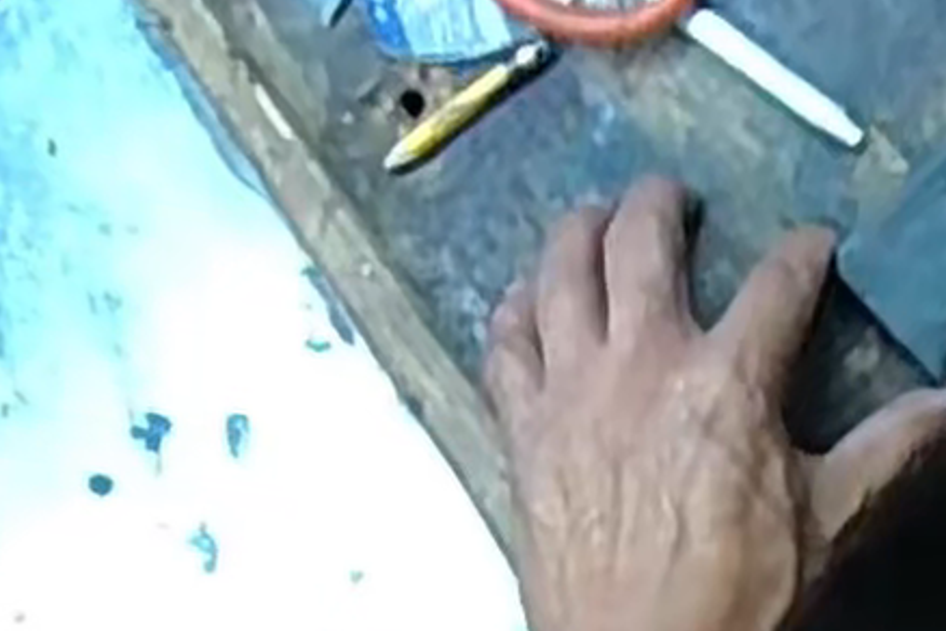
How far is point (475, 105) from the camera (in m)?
0.496
